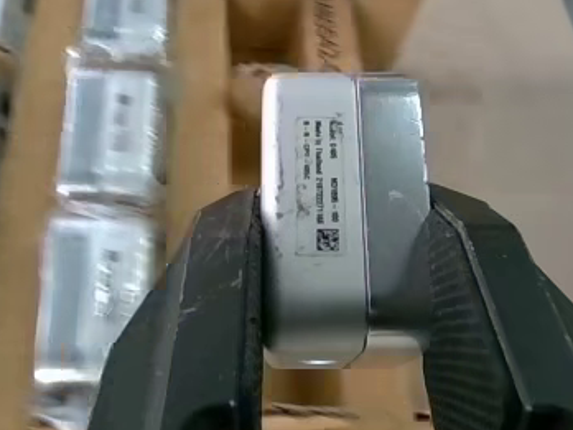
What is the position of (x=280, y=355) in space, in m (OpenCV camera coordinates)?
(-0.001, 0.019, 0.088)

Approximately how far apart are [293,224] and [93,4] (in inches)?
4.90

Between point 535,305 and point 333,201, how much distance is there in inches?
1.21

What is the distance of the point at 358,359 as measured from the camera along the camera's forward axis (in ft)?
0.29

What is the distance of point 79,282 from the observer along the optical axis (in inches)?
5.59

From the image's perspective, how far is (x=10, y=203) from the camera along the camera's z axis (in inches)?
6.47

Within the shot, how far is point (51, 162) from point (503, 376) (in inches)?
5.45

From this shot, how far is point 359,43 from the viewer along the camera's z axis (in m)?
0.23

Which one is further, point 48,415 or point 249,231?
point 48,415

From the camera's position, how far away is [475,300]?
0.231ft

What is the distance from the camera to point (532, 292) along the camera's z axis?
0.07 m

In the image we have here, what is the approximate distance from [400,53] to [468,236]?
19.1 centimetres

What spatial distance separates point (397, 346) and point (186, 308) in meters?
0.03

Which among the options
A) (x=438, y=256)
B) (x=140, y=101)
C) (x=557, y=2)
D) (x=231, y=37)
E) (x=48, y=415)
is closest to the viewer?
(x=438, y=256)

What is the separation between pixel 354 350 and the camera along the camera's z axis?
0.09 meters

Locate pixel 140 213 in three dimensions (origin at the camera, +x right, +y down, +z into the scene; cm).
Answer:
(-3.5, -0.1, 15.6)

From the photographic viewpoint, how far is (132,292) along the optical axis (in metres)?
0.14

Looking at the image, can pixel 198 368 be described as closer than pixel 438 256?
Yes

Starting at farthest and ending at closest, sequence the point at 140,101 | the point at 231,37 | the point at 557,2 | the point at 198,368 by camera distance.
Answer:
1. the point at 557,2
2. the point at 231,37
3. the point at 140,101
4. the point at 198,368

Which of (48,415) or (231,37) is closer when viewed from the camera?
(48,415)

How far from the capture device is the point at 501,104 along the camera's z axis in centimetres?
25.5

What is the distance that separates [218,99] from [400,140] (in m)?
0.11

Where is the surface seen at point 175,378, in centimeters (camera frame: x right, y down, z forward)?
(-1.1, 1.6, 6.3)
